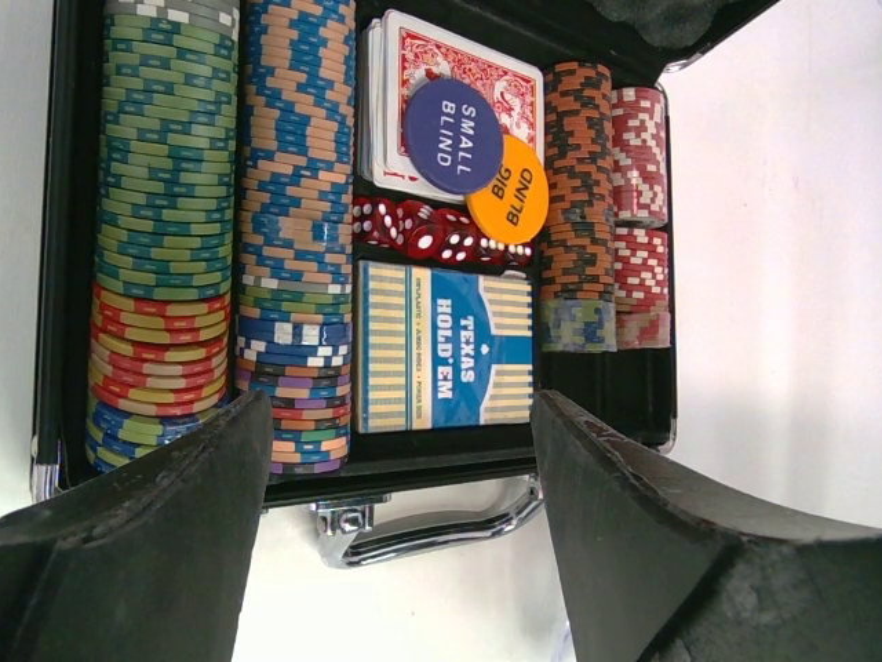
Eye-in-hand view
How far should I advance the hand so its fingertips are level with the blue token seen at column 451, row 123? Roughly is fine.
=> 14 centimeters
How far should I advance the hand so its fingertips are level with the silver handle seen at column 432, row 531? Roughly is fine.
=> 2 centimeters
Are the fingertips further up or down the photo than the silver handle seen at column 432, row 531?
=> up
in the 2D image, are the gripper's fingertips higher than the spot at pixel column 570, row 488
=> yes
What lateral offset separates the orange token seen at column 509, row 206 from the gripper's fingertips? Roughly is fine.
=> right: 5 centimeters
